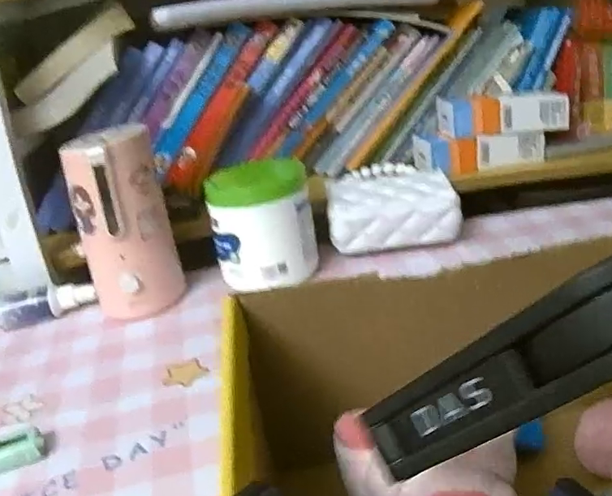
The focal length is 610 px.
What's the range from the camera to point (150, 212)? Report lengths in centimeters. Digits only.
54
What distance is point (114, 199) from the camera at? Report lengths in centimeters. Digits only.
51
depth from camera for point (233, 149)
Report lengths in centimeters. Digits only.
68
